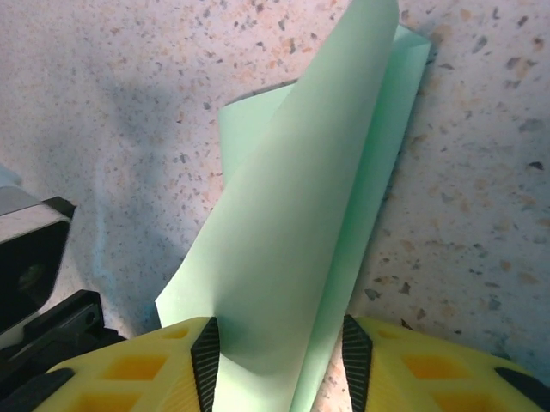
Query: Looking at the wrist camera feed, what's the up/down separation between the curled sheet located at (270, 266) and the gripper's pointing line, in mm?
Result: 20 up
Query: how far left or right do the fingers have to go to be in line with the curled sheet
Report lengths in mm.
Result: 3 left
